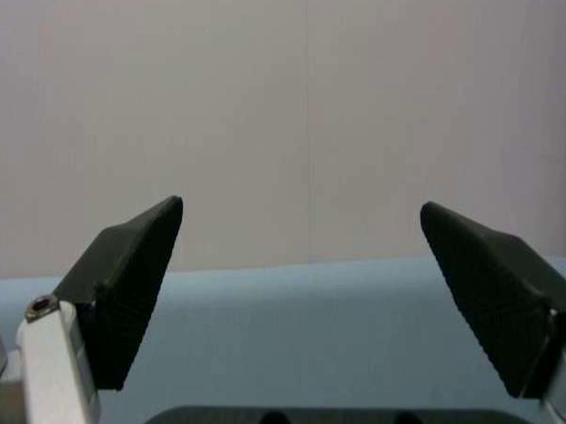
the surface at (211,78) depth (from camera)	64 cm
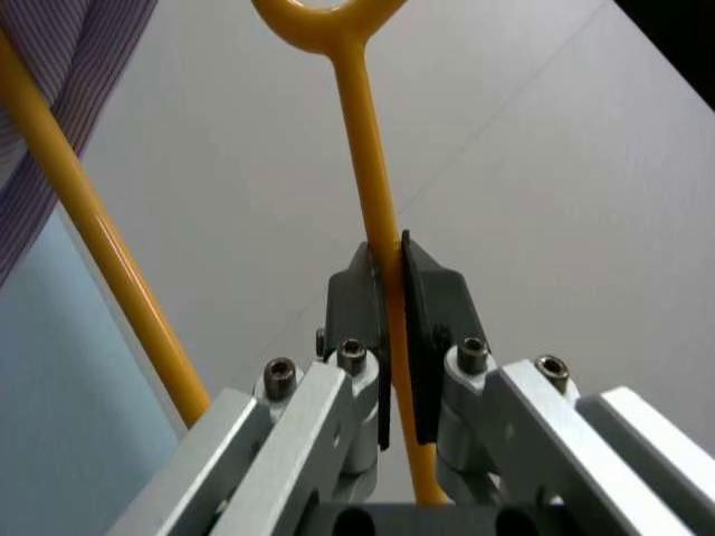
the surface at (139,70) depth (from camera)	77 cm
